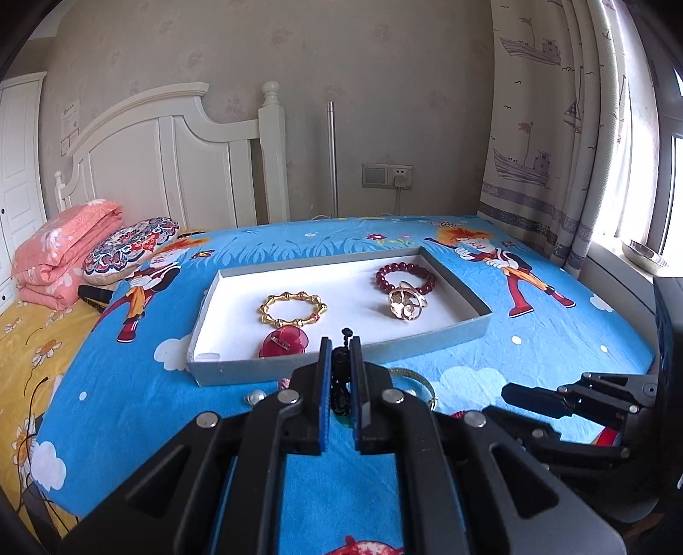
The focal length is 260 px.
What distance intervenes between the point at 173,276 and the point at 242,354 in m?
0.24

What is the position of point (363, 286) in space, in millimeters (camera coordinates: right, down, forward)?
(27, 12, 333)

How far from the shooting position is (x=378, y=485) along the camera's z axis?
5.14 inches

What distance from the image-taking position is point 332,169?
30.66 inches

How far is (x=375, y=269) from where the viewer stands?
364mm

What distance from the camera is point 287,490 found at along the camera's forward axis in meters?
0.13

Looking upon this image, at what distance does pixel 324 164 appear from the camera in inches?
33.56

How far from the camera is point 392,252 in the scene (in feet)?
1.21

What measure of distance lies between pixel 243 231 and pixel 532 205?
0.70 m

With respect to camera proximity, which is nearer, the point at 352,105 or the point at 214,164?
the point at 352,105

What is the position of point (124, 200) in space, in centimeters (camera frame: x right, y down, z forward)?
(-99.5, -35.6, 86.8)

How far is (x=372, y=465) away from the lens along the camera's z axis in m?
0.14

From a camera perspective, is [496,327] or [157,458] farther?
[496,327]

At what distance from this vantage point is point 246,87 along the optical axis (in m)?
0.72

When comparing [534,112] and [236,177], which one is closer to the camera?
[534,112]

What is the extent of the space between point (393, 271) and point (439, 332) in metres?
0.16

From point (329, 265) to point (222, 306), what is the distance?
0.491 ft

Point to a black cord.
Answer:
[341, 380]
